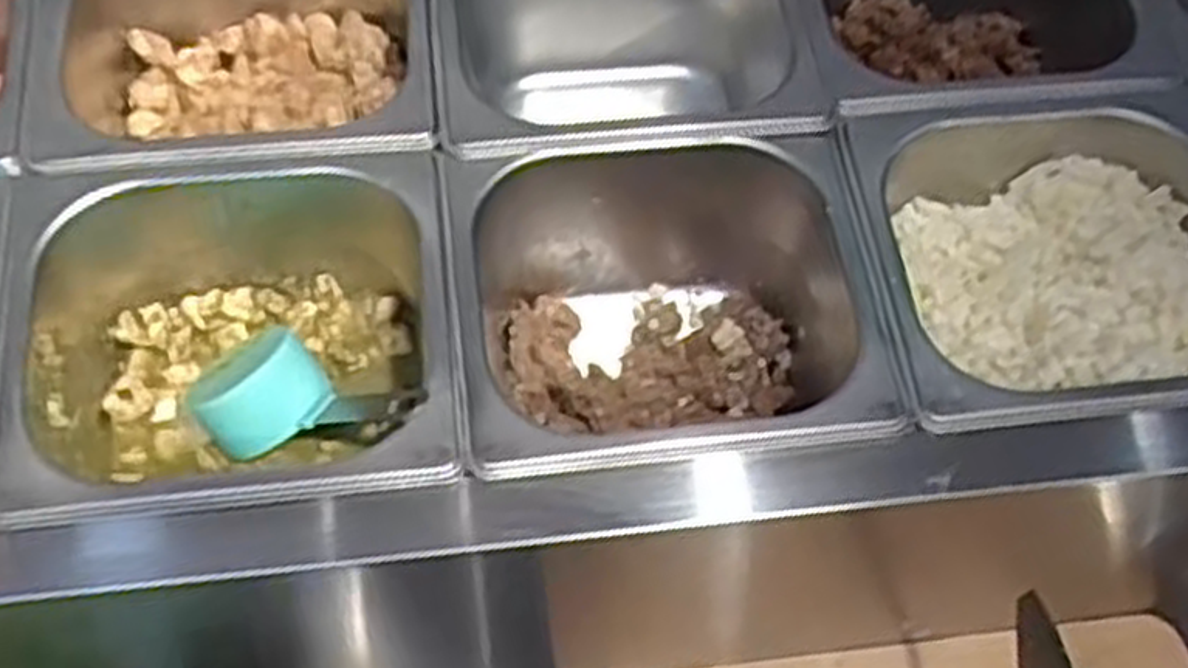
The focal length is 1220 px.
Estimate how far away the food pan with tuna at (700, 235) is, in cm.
54.7
